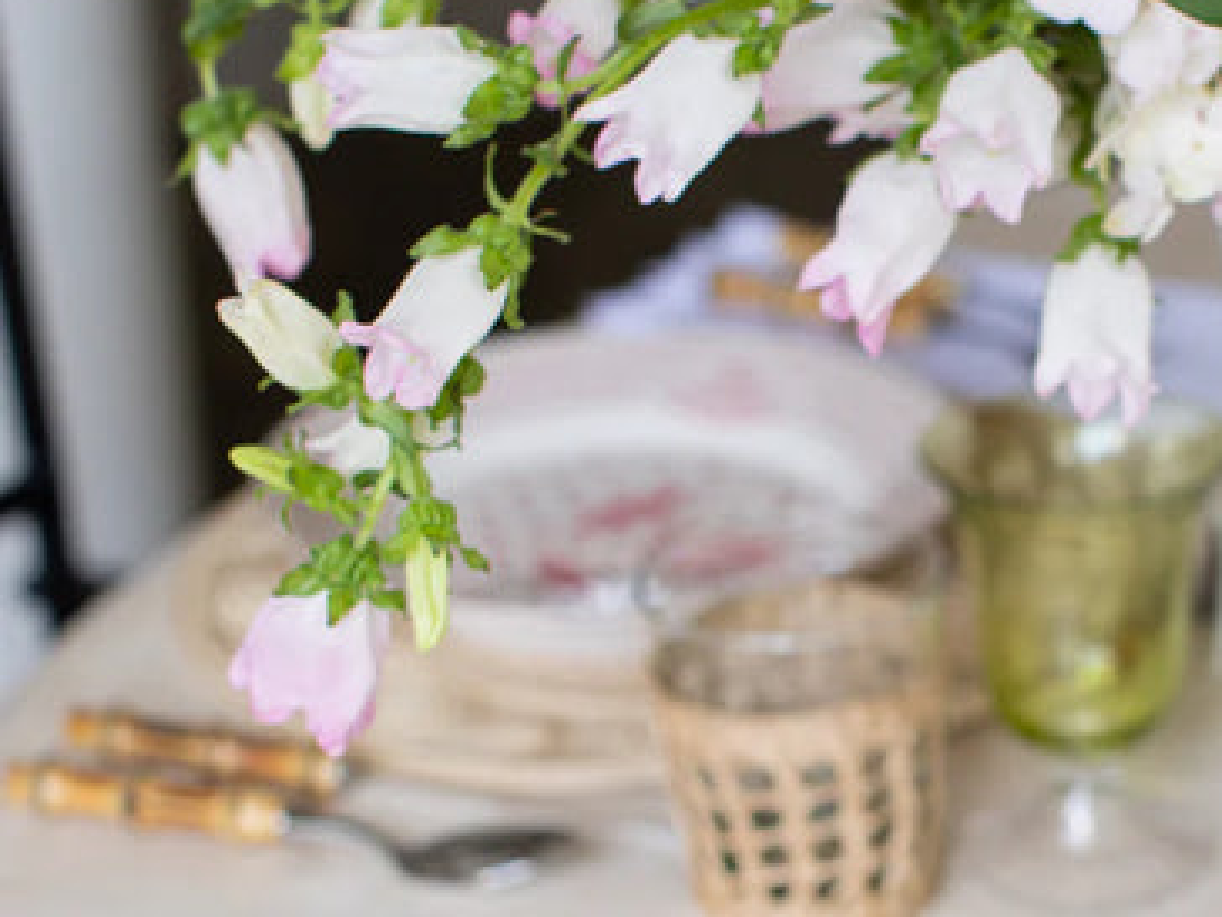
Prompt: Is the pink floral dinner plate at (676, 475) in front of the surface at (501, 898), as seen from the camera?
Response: nope

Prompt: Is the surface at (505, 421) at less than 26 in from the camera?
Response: nope

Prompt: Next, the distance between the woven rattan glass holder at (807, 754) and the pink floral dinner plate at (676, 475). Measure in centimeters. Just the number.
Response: 31.4

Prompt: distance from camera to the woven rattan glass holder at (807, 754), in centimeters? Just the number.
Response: 127.3

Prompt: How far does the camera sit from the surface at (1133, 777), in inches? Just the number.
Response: 55.1

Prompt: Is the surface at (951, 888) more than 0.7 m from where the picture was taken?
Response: yep

